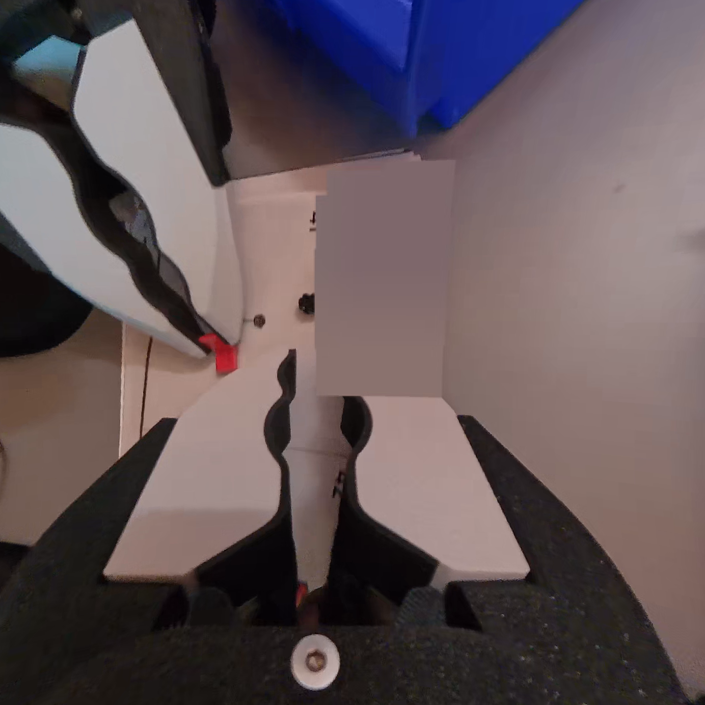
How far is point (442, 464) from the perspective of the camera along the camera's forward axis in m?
0.082

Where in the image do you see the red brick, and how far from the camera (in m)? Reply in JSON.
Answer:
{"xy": [226, 358], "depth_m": 0.159}

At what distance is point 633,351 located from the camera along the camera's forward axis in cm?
13.5

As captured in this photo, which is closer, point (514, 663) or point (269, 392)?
point (514, 663)

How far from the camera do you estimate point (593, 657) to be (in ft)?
0.176

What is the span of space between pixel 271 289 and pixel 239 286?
0.079 feet

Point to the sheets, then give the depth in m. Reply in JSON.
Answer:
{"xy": [274, 246], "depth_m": 0.165}

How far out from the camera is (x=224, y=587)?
0.063m

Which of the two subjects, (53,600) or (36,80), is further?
(36,80)

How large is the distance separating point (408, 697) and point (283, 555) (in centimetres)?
3.4

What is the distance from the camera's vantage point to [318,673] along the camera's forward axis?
0.164 feet

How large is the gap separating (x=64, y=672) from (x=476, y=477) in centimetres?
7.0

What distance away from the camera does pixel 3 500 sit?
0.179m

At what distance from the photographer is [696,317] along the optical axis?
13.3 cm

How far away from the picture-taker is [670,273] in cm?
13.6

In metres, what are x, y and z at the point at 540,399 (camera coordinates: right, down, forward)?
(0.060, 0.016, 0.139)

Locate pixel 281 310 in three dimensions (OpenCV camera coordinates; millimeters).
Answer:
(-29, -15, 161)

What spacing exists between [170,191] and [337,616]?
14.8 cm
